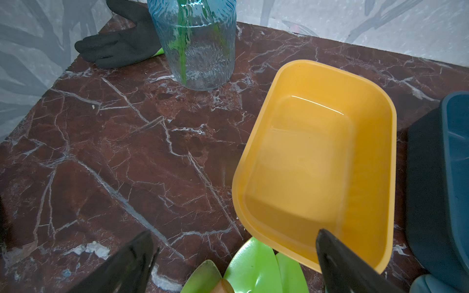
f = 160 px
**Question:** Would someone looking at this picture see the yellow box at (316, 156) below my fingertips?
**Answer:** no

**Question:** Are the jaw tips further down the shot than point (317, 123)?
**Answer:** yes

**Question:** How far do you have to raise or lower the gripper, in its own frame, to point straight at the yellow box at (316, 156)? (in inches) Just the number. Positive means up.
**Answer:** -1.7

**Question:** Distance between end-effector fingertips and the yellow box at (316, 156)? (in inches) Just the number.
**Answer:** 8.3

